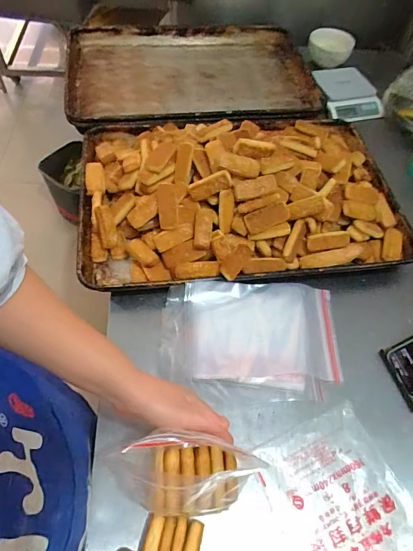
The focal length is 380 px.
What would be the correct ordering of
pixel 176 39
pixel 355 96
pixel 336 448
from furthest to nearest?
pixel 176 39
pixel 355 96
pixel 336 448

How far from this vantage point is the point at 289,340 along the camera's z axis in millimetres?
592

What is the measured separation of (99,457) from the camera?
0.49 m

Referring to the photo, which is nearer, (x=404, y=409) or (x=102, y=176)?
(x=404, y=409)

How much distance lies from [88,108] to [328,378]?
2.546 ft

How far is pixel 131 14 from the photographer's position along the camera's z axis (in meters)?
1.88

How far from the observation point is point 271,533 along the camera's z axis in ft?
1.54

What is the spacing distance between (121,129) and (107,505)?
0.68 m

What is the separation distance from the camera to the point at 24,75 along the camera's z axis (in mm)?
2135

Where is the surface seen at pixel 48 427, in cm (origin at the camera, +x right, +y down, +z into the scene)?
(-15.7, 15.2, 37.5)

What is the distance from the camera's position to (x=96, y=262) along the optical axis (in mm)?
655

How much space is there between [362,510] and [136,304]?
0.44 m

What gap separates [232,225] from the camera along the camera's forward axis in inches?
25.03

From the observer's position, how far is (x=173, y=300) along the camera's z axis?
61.5cm

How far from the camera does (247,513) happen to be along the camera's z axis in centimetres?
47.7

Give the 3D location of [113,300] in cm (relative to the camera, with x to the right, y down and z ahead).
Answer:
(-15.8, 4.2, 63.7)

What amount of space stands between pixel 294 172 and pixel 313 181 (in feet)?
0.12

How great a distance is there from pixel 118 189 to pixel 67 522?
0.52m

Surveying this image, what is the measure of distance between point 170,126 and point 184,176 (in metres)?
0.17

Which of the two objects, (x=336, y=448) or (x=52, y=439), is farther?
(x=336, y=448)

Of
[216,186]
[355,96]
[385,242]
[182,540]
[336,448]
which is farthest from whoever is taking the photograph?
[355,96]

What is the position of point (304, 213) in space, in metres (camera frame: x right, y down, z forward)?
(0.168, -0.106, 0.641)
